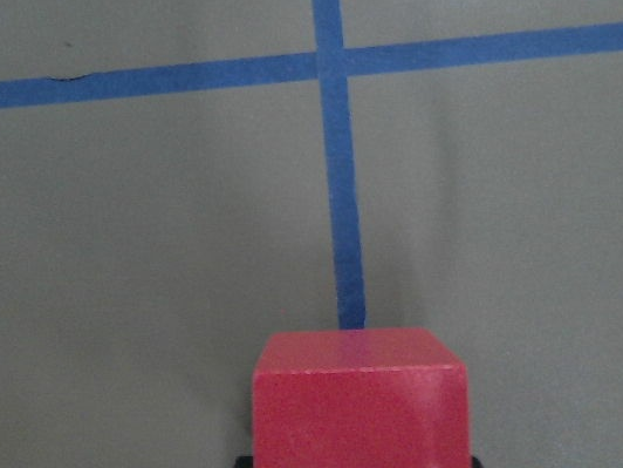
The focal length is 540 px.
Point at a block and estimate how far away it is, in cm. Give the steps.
Pixel: (361, 398)
Edge pixels: (253, 398), (466, 398)
Apparent size = 466 - 253 = 213 px
Actual size ≈ 5.2 cm
Depth = focal length × actual size / apparent size = 540 × 5.2 / 213 = 13.2 cm
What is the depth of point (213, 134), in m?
0.195
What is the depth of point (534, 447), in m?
0.186
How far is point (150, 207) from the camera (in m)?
0.195
